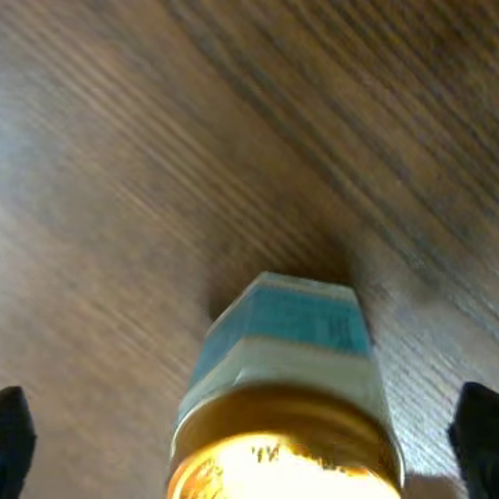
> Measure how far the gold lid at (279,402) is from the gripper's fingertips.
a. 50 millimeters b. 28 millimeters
b
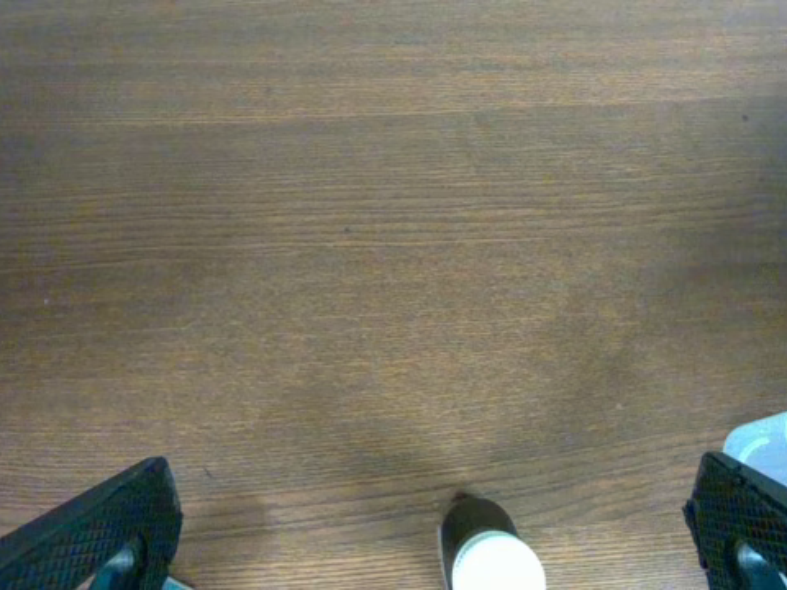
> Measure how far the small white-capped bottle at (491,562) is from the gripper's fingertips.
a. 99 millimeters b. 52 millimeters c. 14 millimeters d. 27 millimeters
a
